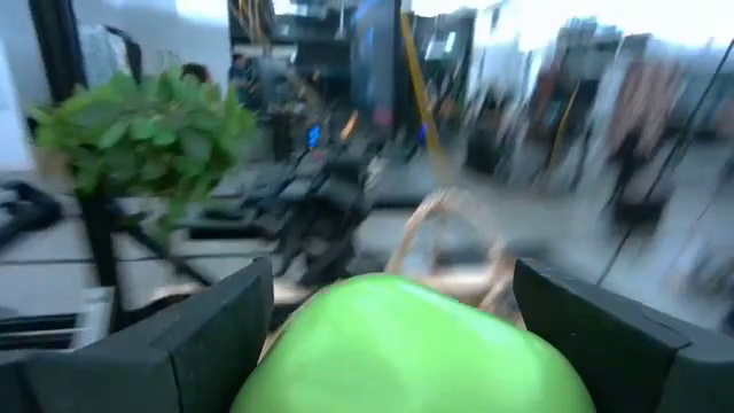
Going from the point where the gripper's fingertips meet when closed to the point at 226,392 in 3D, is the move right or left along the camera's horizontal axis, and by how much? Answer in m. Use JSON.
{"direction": "left", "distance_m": 0.039}

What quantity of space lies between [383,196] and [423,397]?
0.90m

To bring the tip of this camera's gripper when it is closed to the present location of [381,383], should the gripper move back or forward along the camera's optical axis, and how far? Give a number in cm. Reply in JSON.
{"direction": "back", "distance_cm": 4.6}

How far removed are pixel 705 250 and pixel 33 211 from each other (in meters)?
4.24

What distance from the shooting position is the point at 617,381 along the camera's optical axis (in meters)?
0.07

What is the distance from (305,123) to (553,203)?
292.0 centimetres

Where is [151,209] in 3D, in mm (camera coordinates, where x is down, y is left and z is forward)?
(1, 257, 445)

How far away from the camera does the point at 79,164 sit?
0.41m

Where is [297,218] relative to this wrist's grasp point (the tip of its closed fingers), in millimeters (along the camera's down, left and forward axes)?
(-6, 94, 355)

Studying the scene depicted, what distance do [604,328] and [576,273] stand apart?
3046 millimetres

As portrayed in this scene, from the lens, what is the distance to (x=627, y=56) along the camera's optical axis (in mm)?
3819

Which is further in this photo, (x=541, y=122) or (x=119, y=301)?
(x=541, y=122)

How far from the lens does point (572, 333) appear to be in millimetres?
82

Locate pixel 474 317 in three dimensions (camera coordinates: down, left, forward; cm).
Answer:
(2.2, -2.2, 7.6)

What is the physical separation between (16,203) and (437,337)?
95.1 cm

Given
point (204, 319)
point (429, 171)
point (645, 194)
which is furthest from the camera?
point (645, 194)

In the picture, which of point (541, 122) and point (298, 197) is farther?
point (541, 122)

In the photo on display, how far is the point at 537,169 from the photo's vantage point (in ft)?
15.10

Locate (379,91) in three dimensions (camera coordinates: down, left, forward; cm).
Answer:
(-30.4, -3.8, 96.0)

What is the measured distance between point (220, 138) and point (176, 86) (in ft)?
0.23

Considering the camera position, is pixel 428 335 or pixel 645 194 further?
pixel 645 194

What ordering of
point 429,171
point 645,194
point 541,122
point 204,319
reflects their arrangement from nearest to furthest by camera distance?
point 204,319
point 429,171
point 645,194
point 541,122

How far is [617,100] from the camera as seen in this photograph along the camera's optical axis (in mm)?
3943

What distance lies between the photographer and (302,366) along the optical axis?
67 millimetres

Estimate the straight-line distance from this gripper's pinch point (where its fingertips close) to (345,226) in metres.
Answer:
0.36

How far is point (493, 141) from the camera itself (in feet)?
16.30

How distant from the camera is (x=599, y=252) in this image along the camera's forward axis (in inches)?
119.04
